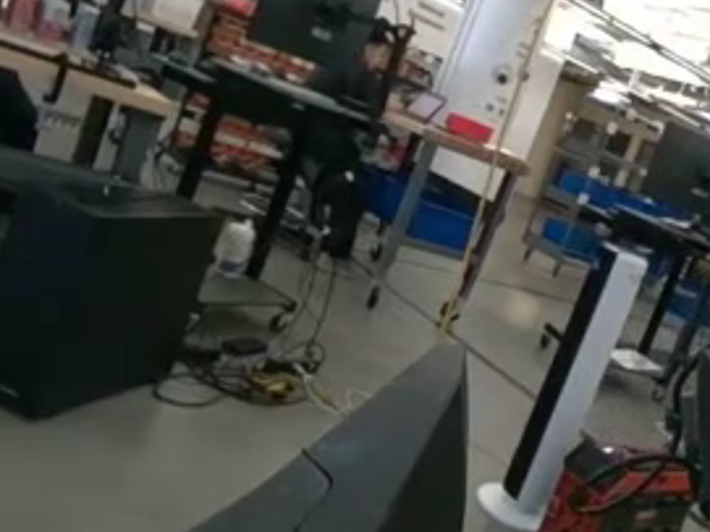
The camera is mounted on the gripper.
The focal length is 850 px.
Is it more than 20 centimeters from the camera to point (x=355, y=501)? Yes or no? no
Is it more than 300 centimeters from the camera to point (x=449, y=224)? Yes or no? yes
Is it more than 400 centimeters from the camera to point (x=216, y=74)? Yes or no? no
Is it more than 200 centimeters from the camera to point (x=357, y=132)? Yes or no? yes
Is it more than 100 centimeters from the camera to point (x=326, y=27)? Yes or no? yes
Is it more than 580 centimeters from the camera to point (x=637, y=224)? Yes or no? no
